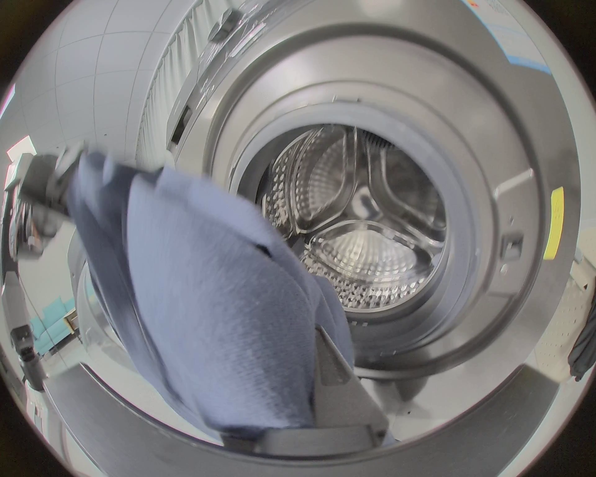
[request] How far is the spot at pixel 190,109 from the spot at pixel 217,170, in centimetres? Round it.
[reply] 13 cm
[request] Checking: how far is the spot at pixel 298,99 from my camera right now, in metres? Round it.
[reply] 0.12 m
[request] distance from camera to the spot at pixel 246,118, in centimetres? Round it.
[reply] 16 cm
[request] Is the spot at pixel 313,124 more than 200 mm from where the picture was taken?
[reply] No
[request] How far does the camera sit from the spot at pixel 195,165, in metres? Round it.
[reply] 0.25 m
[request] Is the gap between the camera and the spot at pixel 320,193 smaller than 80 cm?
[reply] Yes
